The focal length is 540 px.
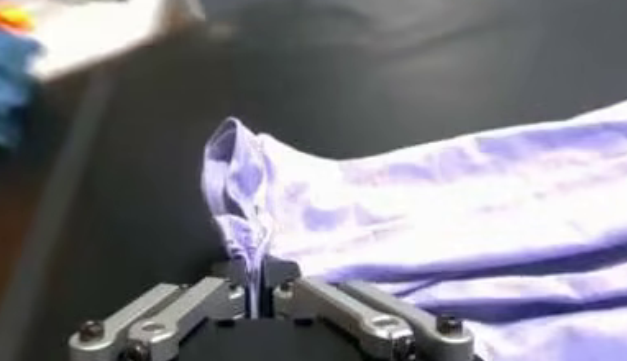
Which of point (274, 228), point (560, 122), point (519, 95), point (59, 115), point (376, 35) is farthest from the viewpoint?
point (59, 115)

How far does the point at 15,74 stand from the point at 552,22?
0.491 meters

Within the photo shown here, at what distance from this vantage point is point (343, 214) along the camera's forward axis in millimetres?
280

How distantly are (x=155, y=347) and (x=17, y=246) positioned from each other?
0.875 ft

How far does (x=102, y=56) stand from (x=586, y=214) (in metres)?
0.499

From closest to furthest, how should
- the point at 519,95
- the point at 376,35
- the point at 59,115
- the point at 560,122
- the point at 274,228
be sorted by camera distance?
the point at 274,228 < the point at 560,122 < the point at 519,95 < the point at 376,35 < the point at 59,115

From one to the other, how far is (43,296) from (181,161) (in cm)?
13.0

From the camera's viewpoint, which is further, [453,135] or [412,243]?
[453,135]

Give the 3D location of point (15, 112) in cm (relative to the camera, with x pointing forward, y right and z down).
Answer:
(52.9, -31.6, -7.1)

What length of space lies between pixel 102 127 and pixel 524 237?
347 mm

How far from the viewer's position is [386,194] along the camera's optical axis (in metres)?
0.292

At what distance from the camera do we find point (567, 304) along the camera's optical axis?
0.259 metres

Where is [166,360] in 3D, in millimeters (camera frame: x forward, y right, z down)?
(155, -43, 52)

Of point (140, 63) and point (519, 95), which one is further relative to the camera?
point (140, 63)

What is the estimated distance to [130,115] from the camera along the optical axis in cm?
45.8

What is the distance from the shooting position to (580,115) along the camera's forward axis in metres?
0.318

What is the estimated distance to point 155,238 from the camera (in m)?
0.330

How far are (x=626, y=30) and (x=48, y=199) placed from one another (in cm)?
41.7

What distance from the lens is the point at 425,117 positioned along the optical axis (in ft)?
1.150

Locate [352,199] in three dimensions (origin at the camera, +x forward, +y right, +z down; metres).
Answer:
(0.286, 0.019, 0.009)

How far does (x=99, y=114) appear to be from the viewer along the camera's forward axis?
18.82 inches

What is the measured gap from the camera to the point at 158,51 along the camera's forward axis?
1.790 ft
